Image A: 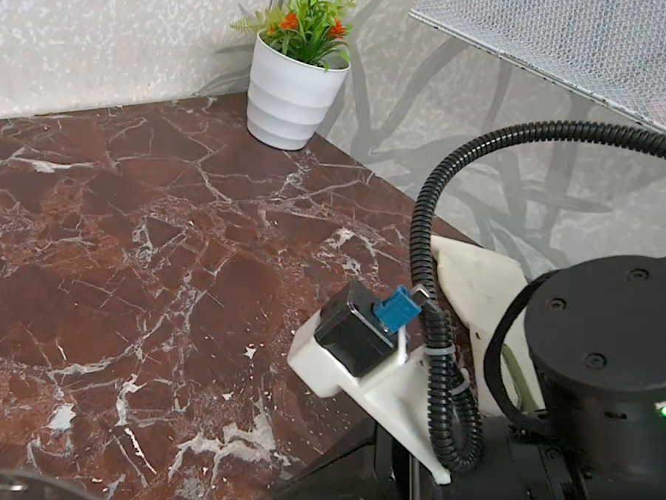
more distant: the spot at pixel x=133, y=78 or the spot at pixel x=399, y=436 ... the spot at pixel x=133, y=78
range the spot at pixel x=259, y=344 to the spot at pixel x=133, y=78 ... 47.0 centimetres
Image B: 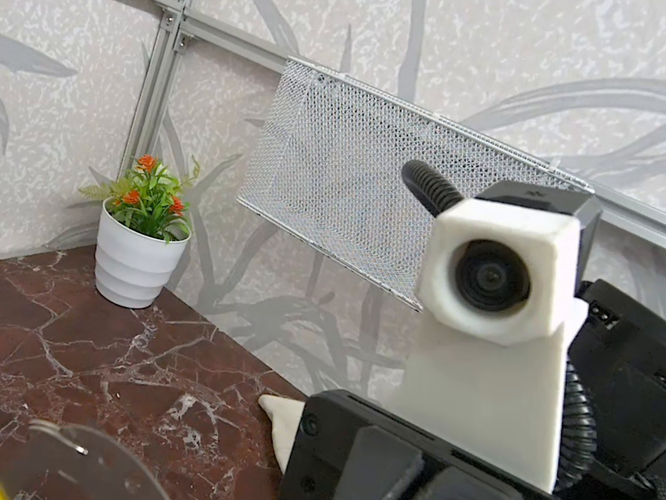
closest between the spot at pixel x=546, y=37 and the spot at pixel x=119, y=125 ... the spot at pixel x=546, y=37
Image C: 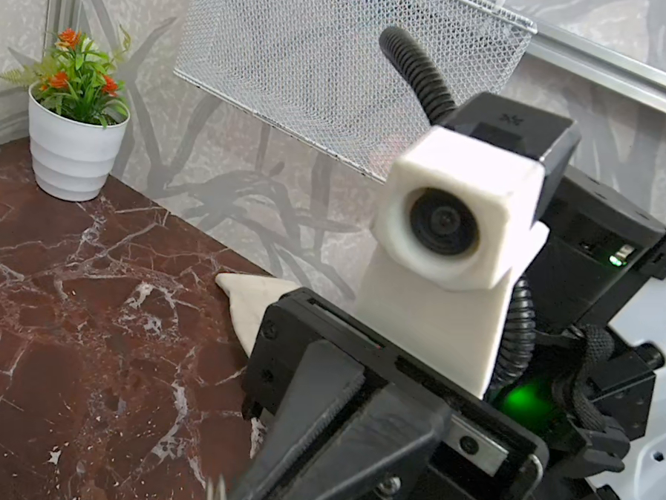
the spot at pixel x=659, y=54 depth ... 60.8 centimetres
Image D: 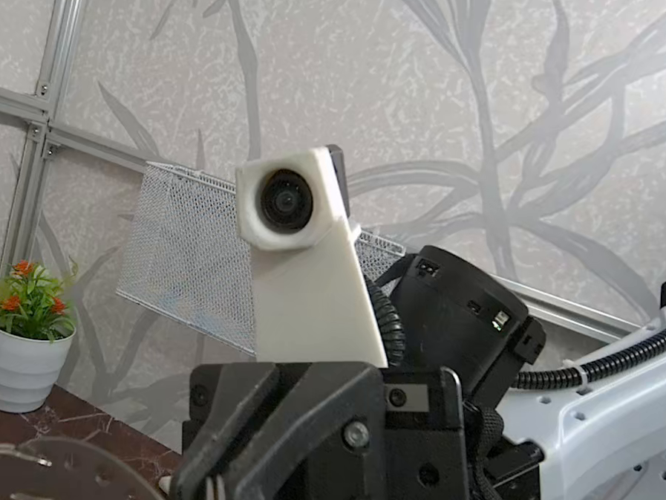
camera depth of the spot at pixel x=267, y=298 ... 19.0 centimetres
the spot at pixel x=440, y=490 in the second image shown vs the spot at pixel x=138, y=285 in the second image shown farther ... the spot at pixel x=138, y=285 in the second image shown
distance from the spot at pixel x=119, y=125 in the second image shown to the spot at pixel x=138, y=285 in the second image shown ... 28.0 centimetres
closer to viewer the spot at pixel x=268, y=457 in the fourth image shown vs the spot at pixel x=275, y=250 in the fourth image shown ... the spot at pixel x=268, y=457 in the fourth image shown
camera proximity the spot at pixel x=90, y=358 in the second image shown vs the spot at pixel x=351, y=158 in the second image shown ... the spot at pixel x=90, y=358 in the second image shown
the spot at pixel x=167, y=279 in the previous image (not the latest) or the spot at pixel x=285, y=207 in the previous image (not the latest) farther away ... the spot at pixel x=285, y=207 in the previous image (not the latest)
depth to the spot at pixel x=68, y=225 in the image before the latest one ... 58.6 centimetres
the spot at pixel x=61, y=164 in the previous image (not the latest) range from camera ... 59.3 centimetres
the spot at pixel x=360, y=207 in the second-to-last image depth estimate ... 73.3 centimetres
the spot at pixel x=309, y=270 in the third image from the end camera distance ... 76.1 centimetres
